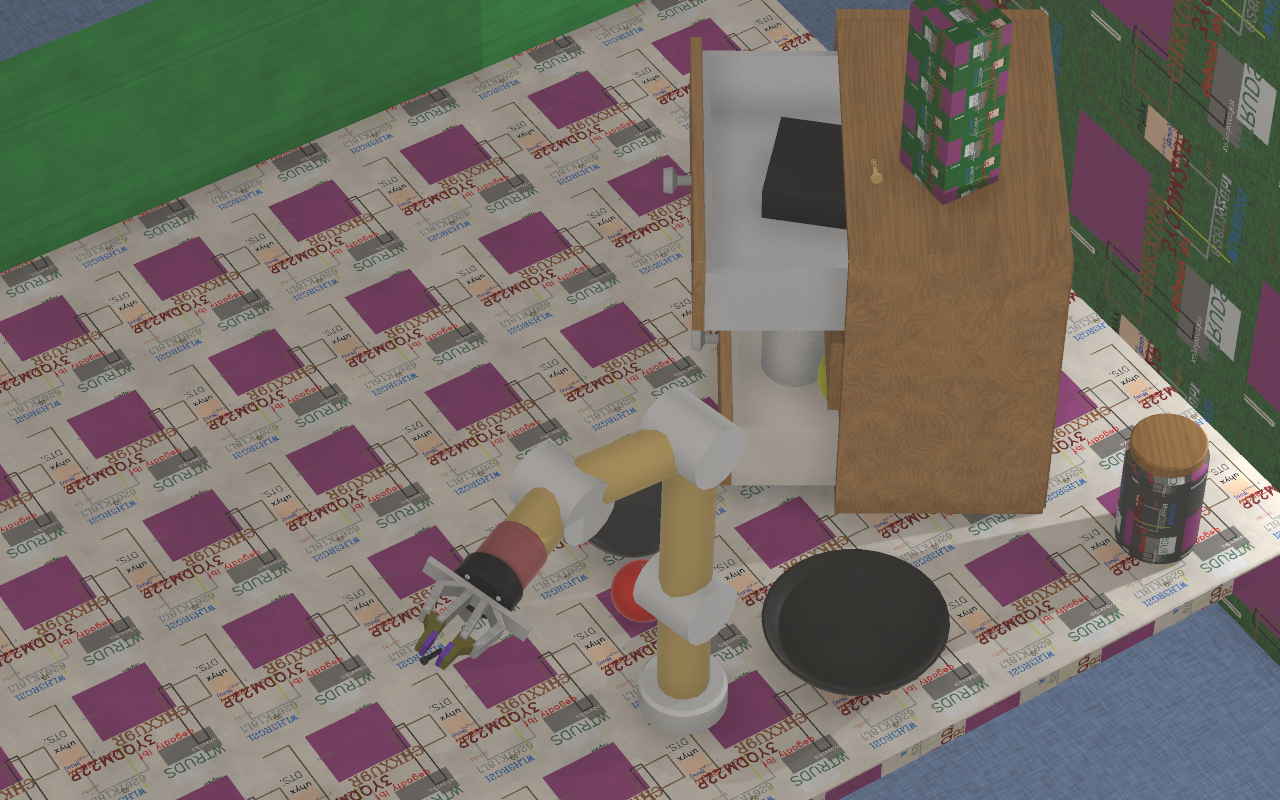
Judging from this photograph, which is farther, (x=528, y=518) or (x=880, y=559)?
(x=880, y=559)

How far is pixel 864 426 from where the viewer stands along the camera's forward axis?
4023 millimetres

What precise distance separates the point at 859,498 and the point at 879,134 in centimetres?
38.4

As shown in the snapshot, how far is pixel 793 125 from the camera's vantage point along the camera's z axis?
4101 millimetres

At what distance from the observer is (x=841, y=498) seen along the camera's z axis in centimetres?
410.2

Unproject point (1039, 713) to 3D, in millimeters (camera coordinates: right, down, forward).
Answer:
(483, 379, 4823)

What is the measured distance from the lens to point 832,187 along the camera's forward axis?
4.037 m

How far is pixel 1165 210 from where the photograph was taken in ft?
15.339

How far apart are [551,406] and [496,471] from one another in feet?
0.357

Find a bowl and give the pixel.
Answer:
(855, 621)

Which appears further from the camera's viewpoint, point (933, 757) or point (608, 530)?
point (933, 757)

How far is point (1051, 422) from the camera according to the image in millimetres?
4019

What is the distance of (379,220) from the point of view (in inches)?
173.83

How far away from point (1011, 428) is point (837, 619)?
0.261 metres

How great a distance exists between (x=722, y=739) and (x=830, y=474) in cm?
34.4

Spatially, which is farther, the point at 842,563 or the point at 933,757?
the point at 933,757

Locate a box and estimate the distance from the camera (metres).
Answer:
[955, 95], 3.814 metres

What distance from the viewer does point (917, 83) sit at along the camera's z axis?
3.863 meters

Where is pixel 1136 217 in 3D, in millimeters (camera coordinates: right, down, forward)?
(589, -217, 4739)
